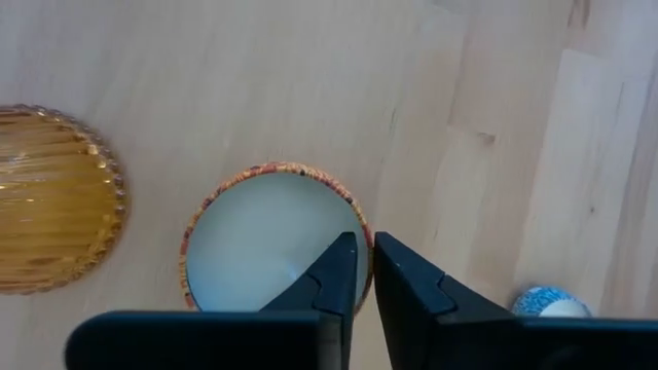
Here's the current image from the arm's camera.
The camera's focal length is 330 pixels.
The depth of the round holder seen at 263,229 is ten centimetres.
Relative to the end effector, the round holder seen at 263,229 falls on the left.
